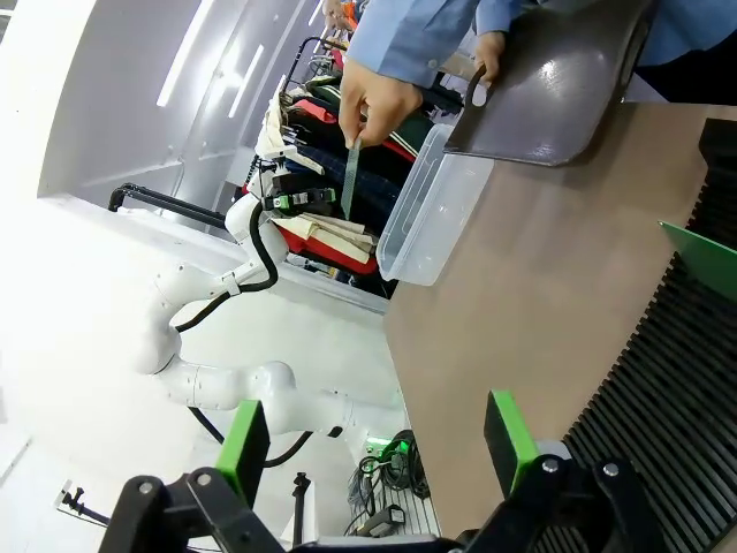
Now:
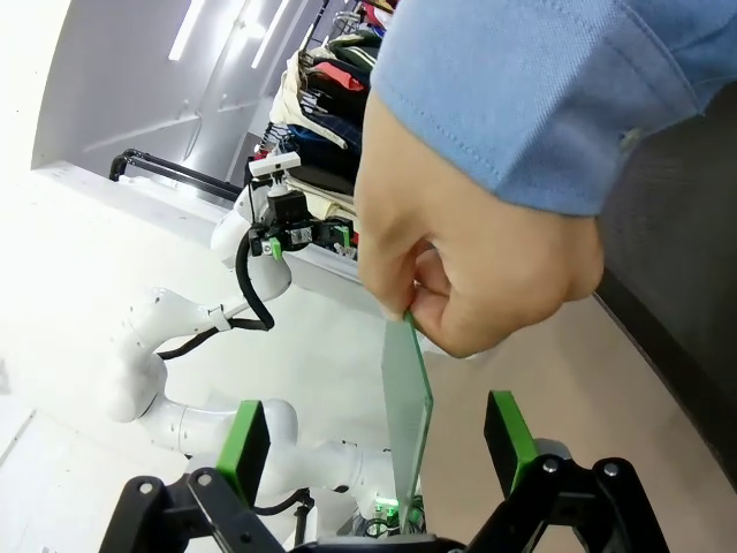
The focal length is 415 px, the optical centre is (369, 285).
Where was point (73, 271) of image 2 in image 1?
[74, 293]
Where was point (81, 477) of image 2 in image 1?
hidden
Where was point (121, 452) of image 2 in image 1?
[116, 478]
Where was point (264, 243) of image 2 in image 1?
[275, 200]
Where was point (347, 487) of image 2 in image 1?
[341, 429]
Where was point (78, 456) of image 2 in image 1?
[74, 482]
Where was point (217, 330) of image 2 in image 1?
[228, 294]
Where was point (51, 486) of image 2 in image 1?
[48, 510]
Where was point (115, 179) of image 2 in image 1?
[114, 210]
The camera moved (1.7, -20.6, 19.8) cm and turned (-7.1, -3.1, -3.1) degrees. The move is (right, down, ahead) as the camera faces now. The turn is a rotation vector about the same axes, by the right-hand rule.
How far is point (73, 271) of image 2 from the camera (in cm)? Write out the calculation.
Same point in image 1: (74, 293)
Lens distortion: too large to triangulate
Depth ~ 175.8 cm
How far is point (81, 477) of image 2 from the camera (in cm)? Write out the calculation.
Same point in image 1: hidden, so can't triangulate
Depth ~ 213.8 cm
